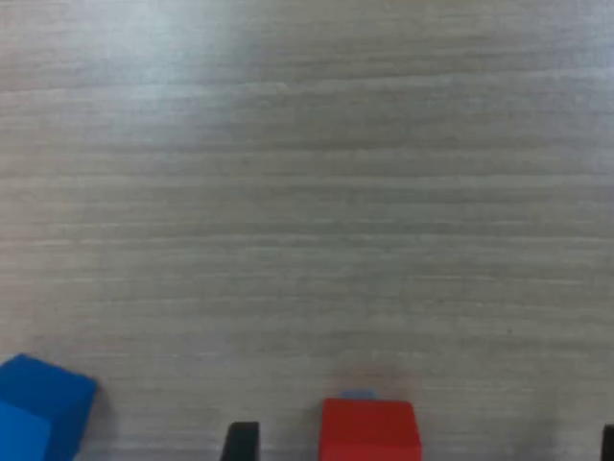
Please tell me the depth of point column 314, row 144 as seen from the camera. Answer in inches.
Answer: 6.3 in
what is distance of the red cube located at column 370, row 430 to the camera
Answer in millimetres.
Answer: 151 mm
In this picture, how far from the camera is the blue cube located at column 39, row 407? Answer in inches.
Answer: 6.0 in
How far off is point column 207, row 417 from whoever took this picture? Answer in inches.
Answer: 6.8 in
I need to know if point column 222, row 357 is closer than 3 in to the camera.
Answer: no
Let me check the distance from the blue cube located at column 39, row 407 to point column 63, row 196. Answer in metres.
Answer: 0.057 m
